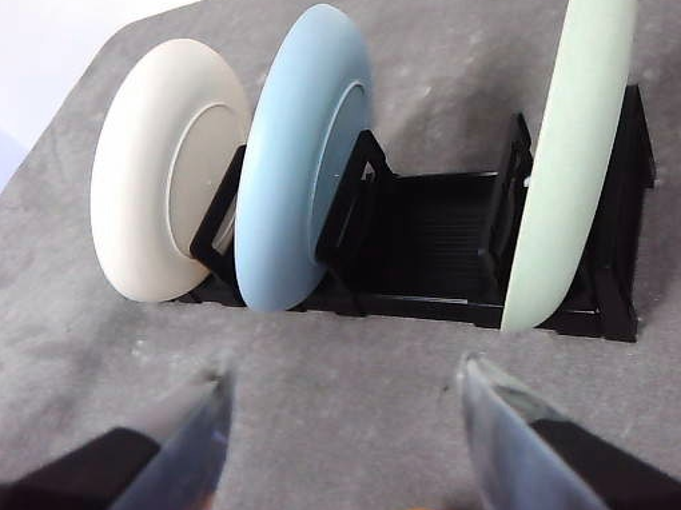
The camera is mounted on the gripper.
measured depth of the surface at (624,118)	31.8 centimetres
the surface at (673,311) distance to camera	33.2 centimetres
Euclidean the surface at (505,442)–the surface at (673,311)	27.5 centimetres
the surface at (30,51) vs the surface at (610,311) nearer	the surface at (610,311)
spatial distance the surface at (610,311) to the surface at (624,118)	10.3 centimetres
